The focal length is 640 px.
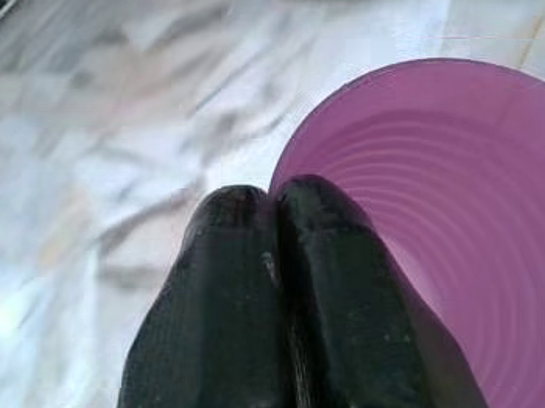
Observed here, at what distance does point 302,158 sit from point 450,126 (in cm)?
3.6

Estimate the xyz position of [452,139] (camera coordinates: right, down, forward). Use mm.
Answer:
(40, -15, 144)

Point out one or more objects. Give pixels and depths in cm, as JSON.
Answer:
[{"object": "purple plastic bowl", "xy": [509, 271], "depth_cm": 14.9}]

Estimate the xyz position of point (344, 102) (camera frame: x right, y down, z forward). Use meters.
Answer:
(0.015, -0.021, 0.132)

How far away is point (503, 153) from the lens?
0.142m

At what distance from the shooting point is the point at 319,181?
0.093 meters

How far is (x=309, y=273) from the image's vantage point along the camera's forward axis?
0.234 ft

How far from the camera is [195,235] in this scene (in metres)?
0.075

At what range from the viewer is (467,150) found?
0.473ft

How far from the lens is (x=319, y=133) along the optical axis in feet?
0.434

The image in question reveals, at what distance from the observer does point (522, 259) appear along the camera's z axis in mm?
147

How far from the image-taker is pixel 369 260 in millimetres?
70
